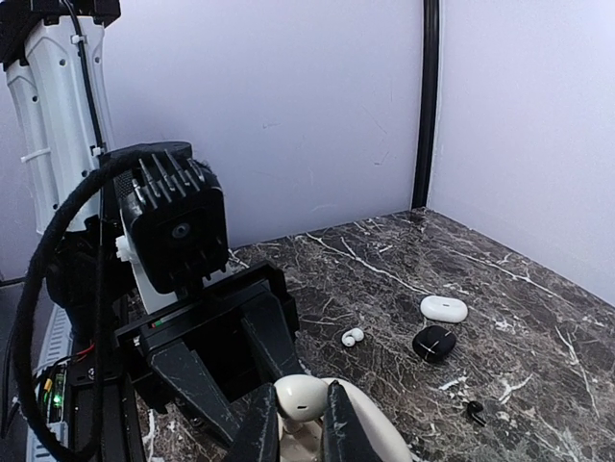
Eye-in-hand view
Identify the one closer to the camera: the spot at pixel [427, 269] or the spot at pixel [51, 382].
The spot at pixel [51, 382].
So which is further, the spot at pixel [503, 259] or the spot at pixel [382, 385]?
The spot at pixel [503, 259].
Estimate how far from the lens the spot at pixel [155, 19] is. No need to be exact.
Around 437 mm.
Which of the two, the spot at pixel [306, 423] or the spot at pixel [542, 254], is further from the camera?
The spot at pixel [542, 254].
